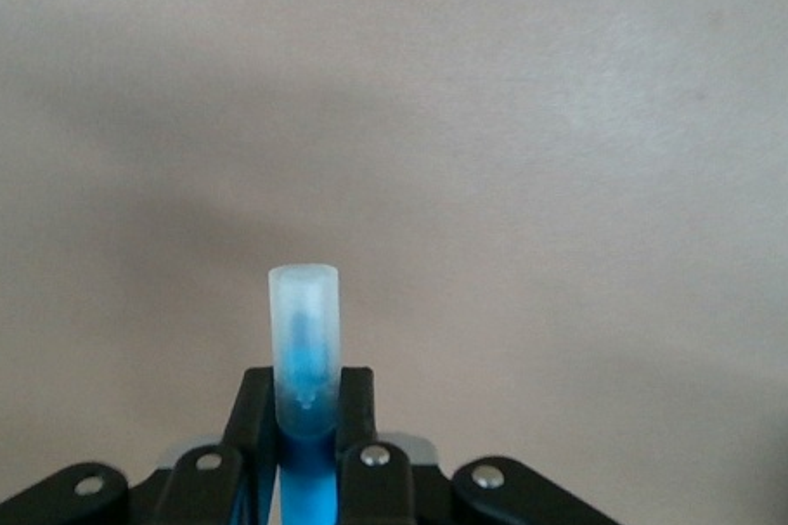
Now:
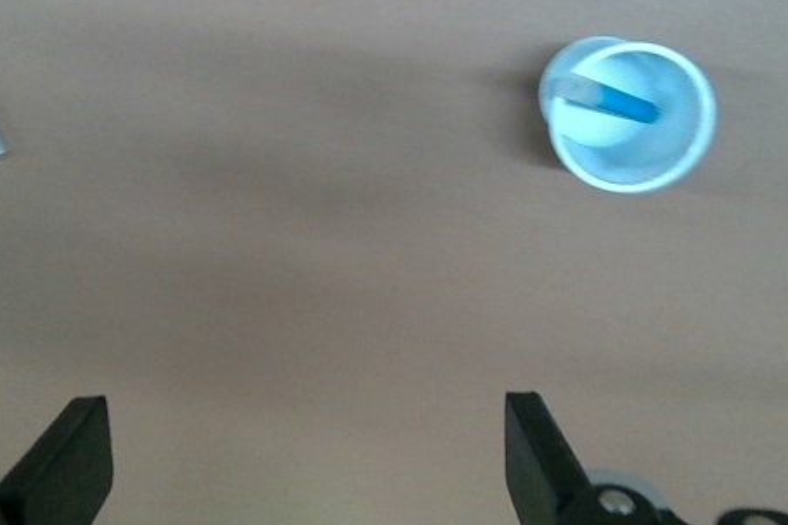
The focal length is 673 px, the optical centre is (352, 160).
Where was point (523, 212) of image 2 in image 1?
out of view
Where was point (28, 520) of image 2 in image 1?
on the gripper
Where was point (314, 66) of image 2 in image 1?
[487, 380]
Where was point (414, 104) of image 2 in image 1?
[635, 465]
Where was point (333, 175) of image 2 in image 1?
out of view
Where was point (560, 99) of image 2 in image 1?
out of view
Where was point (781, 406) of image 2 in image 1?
out of view
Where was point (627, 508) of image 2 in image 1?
on the gripper
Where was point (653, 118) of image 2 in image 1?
out of view
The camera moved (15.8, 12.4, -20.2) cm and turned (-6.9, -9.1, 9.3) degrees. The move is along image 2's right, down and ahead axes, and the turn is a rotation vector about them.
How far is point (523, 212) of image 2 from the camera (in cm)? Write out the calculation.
In image 1: out of view, so can't triangulate
Depth by eye ≈ 51.4 cm
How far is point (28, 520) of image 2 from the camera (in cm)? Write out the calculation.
In image 1: it moves with the camera, so can't triangulate
Depth by eye ≈ 11.3 cm
